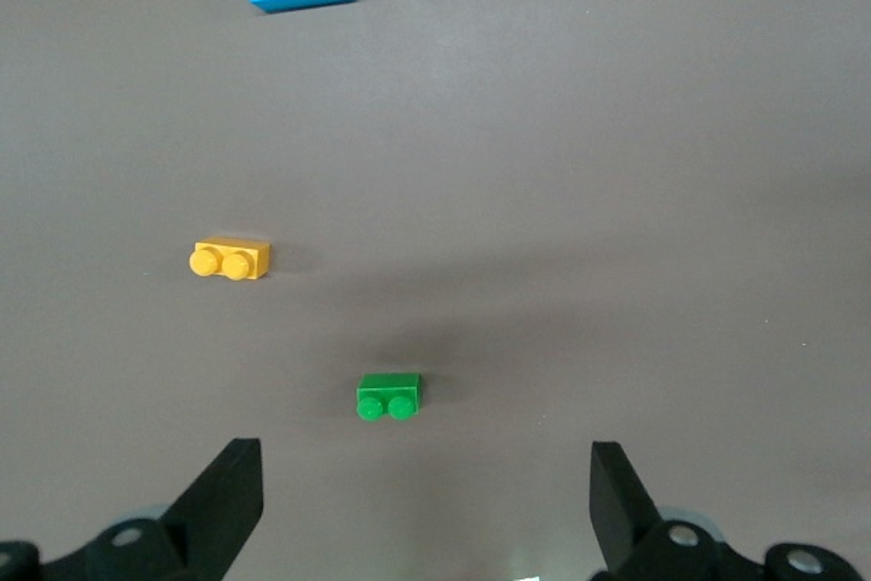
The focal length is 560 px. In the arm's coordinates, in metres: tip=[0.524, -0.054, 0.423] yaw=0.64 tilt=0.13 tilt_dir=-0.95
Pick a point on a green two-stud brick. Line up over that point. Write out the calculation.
Green two-stud brick: pixel (391, 393)
Going straight down, the gripper lands at: (455, 214)
Error right in the image ≈ -0.071 m
Error up in the image ≈ -0.181 m
Image right, in the arm's axes = (cos(yaw), sin(yaw)) = (cos(0.64), sin(0.64)) = (0.802, 0.597)
Image up, in the arm's axes = (-sin(yaw), cos(yaw)) = (-0.597, 0.802)
Move = error right × image right + error up × image up = -0.071 × (0.802, 0.597) + (-0.181) × (-0.597, 0.802) = (0.051, -0.188) m
Goal = tip + move = (0.524, -0.054) + (0.051, -0.188) = (0.575, -0.242) m
Length of the move = √(0.051² + (-0.188)²) = 0.195 m
Lined up before moving (within 0.02 m)? 0.195 ≥ 0.02, so no
